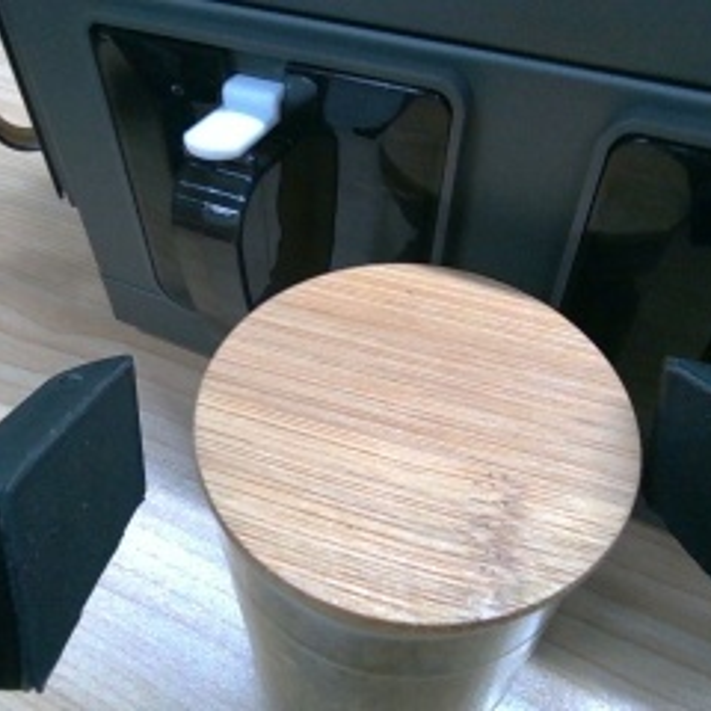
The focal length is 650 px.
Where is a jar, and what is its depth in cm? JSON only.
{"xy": [419, 445], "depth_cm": 8.9}
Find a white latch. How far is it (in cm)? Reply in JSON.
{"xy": [232, 117], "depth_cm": 11.7}
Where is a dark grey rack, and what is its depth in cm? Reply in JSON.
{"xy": [511, 179], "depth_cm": 11.3}
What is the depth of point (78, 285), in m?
0.236
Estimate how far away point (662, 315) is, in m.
0.114
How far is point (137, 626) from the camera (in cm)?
15.0
